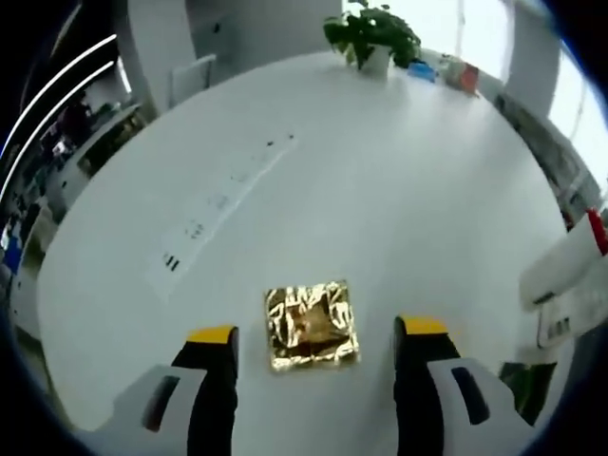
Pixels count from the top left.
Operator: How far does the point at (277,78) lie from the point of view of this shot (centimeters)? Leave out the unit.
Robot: 53.9
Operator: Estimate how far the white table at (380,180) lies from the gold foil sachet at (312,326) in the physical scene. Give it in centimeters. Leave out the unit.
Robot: 16.8
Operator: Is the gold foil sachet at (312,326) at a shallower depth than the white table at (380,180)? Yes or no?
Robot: yes
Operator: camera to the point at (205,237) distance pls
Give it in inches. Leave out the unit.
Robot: 7.2
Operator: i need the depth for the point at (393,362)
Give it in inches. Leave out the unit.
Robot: 4.4
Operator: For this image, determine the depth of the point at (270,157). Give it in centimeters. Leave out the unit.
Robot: 25.1
